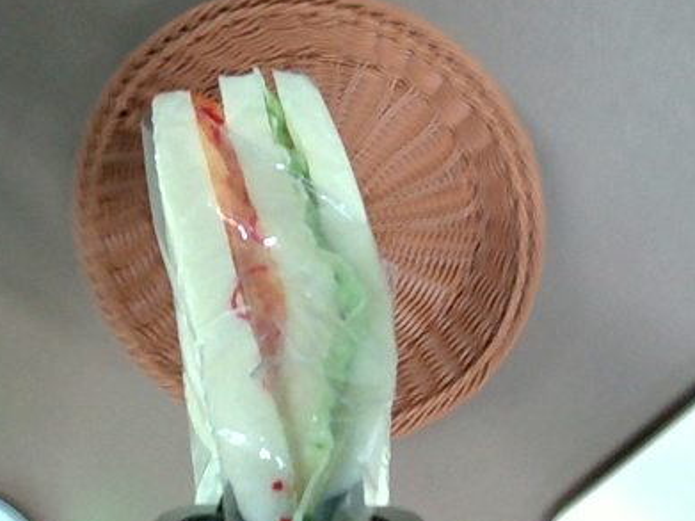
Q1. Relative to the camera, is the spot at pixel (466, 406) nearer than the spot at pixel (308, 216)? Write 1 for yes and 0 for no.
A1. 0

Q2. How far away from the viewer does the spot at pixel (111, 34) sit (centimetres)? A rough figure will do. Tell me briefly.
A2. 45 cm, roughly.

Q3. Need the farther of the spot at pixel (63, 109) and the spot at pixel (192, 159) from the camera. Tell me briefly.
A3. The spot at pixel (63, 109), I'd say.

